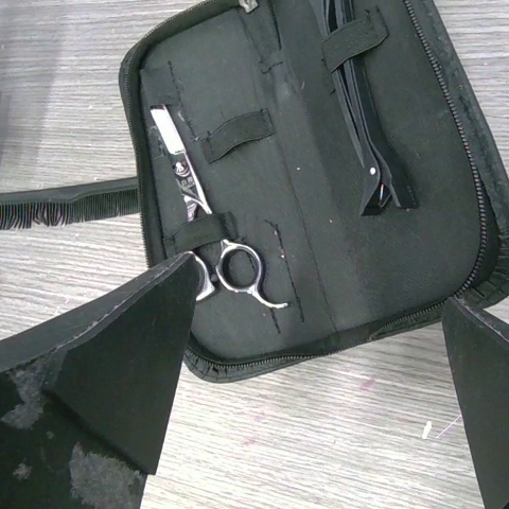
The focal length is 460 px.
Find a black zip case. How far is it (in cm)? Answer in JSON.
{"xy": [262, 68], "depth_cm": 25.8}
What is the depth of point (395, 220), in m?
0.208
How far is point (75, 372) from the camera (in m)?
0.084
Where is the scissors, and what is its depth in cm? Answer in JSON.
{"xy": [183, 172], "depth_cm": 25.7}
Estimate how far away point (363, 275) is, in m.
0.225
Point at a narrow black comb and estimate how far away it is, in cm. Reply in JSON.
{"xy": [87, 202], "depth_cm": 28.8}
